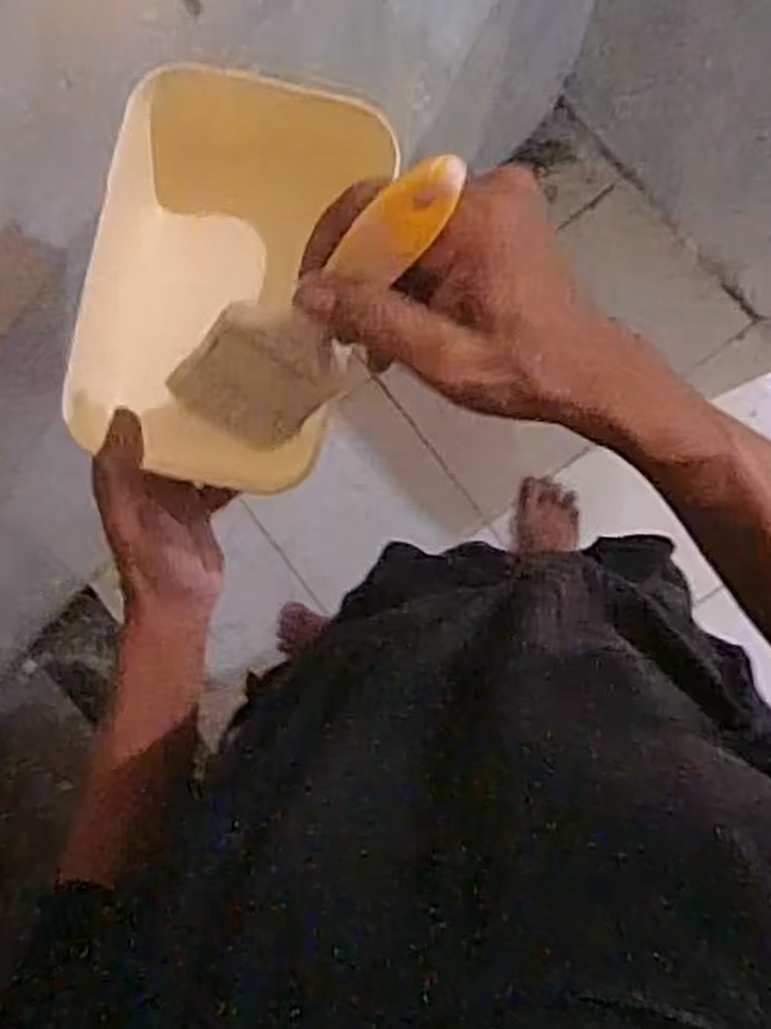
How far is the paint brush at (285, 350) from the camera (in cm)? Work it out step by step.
Edges: (205, 421), (464, 162)
True size across the view ≈ 15.0 cm
Size in the image = √((464 - 205)² + (421 - 162)²) = 366 px
Focal length ≈ 890 px
Distance = focal length · true size / size in the image = 890 · 15.0 / 366 = 36.5 cm
